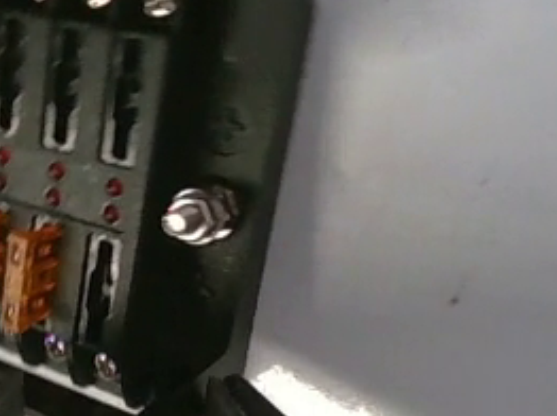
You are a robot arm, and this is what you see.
Question: From this vantage point, how far off is the point at [247, 145]? Tell me briefly.
Answer: 146 mm from the camera.

Question: Please report the distance between the lens and the point at [105, 54]. Tell me briefly.
Answer: Approximately 139 mm.

Question: What's the camera's distance to the point at [73, 251]? Tell me briefly.
Answer: Somewhere near 148 mm.

Question: I need to know which is nearer the camera, the point at [100, 45] or the point at [315, 330]. Tell me briefly.
Answer: Going with the point at [100, 45].

Question: Along the viewing direction, how far away is the point at [390, 35]? Tell me briefly.
Answer: The point at [390, 35] sits about 148 mm away.

